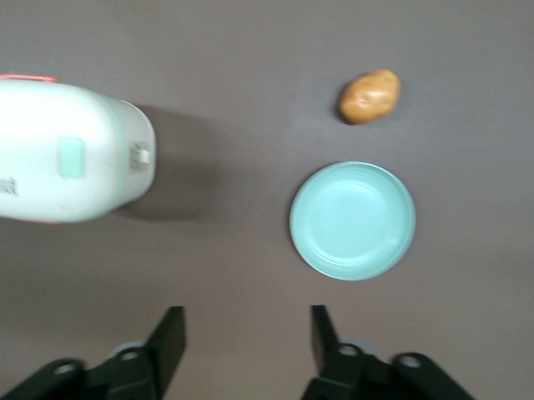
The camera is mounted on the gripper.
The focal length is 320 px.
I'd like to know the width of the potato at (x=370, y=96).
65 mm
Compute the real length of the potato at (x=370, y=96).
93 mm
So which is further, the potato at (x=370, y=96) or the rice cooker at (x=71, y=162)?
The potato
